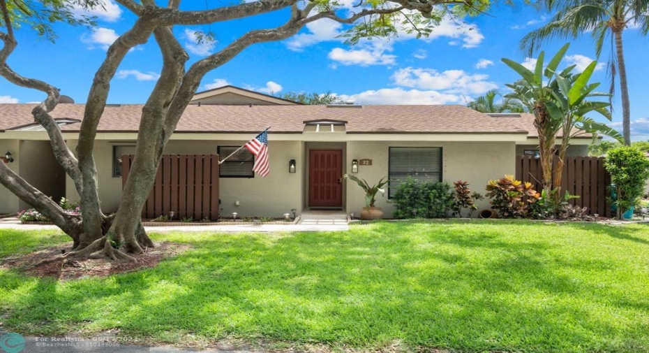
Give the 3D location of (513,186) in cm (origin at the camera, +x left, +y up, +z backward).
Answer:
(-550, -28, -1102)

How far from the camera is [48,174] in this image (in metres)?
13.8

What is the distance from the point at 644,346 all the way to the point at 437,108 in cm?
1248

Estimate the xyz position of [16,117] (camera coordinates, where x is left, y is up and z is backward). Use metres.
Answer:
(11.39, 2.17, -13.99)

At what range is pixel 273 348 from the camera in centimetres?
329

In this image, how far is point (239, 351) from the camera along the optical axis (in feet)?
10.7

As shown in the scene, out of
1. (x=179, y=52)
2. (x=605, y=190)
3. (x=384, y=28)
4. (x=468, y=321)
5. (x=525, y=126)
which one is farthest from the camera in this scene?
(x=525, y=126)

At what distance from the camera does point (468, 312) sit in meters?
3.93

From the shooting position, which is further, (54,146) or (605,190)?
(605,190)

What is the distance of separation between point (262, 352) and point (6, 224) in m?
10.7

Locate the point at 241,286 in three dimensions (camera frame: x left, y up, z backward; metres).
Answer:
(1.05, -1.40, -4.81)

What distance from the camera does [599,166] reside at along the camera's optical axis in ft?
39.2

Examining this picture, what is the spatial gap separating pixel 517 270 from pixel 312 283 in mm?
3011

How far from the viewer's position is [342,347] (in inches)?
129

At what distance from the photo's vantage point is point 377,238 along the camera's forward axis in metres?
8.12

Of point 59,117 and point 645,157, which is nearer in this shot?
point 645,157

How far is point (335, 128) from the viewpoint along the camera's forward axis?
40.0 feet

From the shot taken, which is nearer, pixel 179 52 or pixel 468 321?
pixel 468 321

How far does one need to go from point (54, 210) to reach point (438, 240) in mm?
7093

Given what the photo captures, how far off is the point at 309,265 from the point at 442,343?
282 centimetres

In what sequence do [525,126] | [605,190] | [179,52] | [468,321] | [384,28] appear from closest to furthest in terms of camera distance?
[468,321] → [179,52] → [384,28] → [605,190] → [525,126]

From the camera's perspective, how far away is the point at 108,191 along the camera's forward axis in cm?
1230

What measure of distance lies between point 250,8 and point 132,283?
13.5 ft
